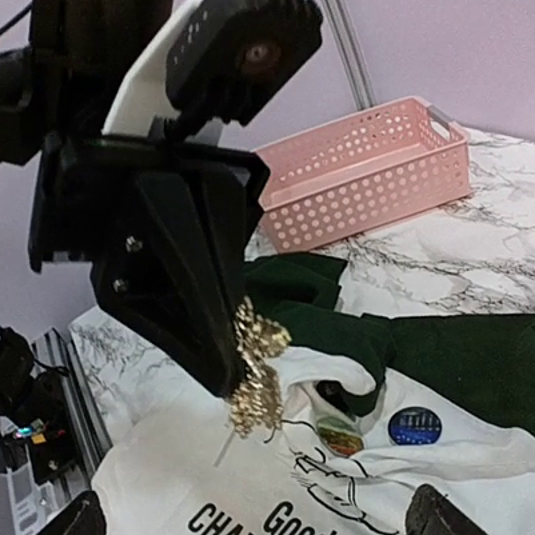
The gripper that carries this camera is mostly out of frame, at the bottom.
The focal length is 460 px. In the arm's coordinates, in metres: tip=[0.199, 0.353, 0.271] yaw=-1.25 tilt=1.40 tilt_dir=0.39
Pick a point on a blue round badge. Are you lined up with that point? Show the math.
Blue round badge: at (415, 426)
Where the gripper would land if lowered vertically: below the picture
Gap right in the picture ~ 0.043 m
Gap up in the picture ~ 0.160 m
Picture right, in the arm's axes = (cos(yaw), sin(yaw)) = (cos(-1.25), sin(-1.25)) = (0.315, -0.949)
Picture up, in the arm's axes = (-sin(yaw), cos(yaw)) = (0.949, 0.315)
Move = gap right * picture right + gap up * picture up = 0.043 * (0.315, -0.949) + 0.160 * (0.949, 0.315) = (0.165, 0.010) m
Target = tip + move = (0.199, 0.353) + (0.165, 0.010) = (0.364, 0.363) m
Distance to move = sqrt(0.165**2 + 0.010**2) = 0.165 m
Lined up (within 0.02 m)? 0.165 >= 0.02, so no
